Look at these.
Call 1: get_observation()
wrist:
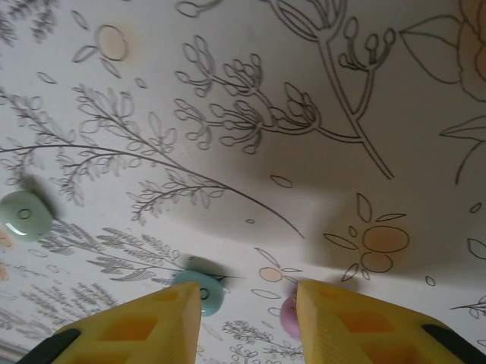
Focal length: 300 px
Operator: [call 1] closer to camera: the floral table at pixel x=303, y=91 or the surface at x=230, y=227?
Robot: the floral table at pixel x=303, y=91
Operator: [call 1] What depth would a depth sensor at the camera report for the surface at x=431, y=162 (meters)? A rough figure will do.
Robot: 0.07 m
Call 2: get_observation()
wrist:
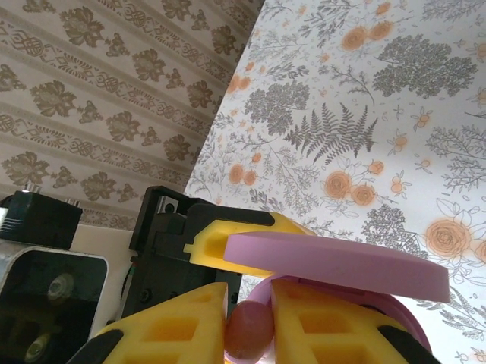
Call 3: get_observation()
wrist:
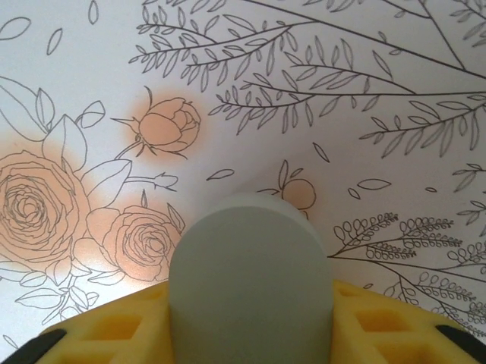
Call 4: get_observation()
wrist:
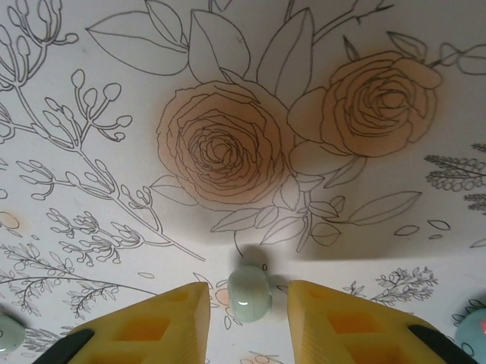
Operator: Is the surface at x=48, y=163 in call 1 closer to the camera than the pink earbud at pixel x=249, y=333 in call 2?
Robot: no
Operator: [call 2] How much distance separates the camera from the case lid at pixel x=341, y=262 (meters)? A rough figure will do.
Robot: 0.06 m
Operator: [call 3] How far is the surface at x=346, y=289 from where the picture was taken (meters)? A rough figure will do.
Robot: 0.08 m
